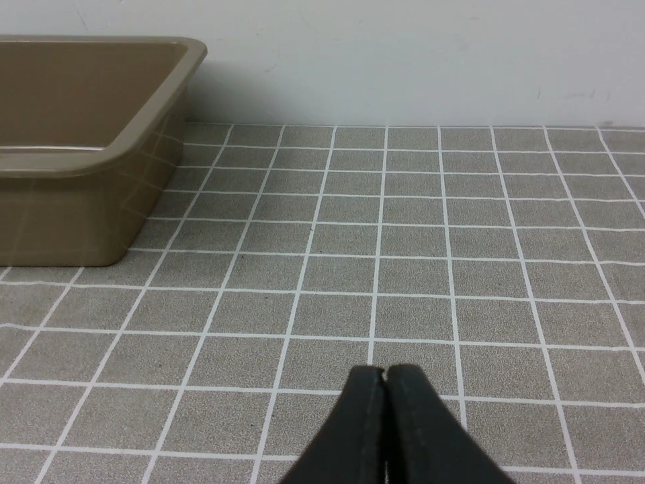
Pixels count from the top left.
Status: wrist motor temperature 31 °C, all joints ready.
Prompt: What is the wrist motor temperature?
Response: The wrist motor temperature is 31 °C.

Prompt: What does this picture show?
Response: A brown open-topped bin sits at the left of a grey surface marked with a white grid, with a pale wall behind and dark gripper fingers at the bottom.

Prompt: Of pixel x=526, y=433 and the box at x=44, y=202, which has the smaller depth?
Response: Pixel x=526, y=433

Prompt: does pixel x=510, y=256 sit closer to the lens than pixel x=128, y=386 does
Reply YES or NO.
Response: NO

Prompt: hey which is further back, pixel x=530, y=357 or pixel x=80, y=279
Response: Pixel x=80, y=279

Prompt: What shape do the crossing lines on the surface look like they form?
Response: The lines form a grid of squares.

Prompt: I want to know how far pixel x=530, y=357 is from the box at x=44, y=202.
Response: 29.4 centimeters

